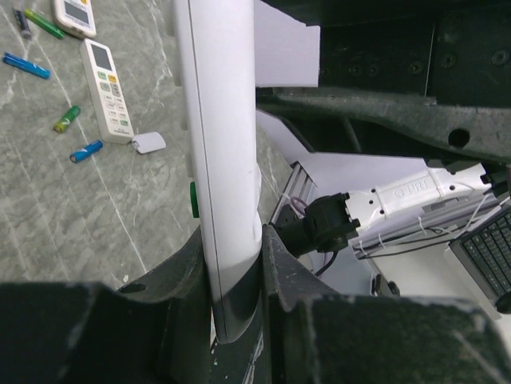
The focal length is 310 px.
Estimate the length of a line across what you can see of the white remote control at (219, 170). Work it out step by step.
Real size ≈ 1.8 cm
Endpoints: (193, 172), (258, 169)
Size in the image = √((258 − 193)² + (172 − 169)²) = 65 px
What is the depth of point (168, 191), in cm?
43.5
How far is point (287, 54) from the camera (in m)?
0.691
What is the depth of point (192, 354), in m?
0.074
